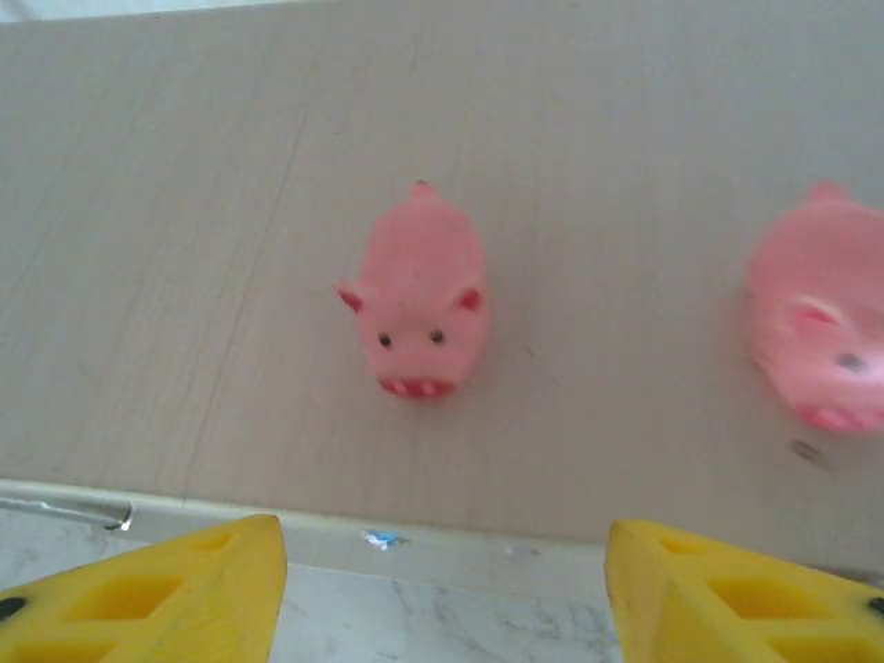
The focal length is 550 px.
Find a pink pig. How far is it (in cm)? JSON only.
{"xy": [415, 311], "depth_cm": 11.4}
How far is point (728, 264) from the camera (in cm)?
13.5
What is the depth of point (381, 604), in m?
0.43
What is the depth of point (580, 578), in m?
0.36
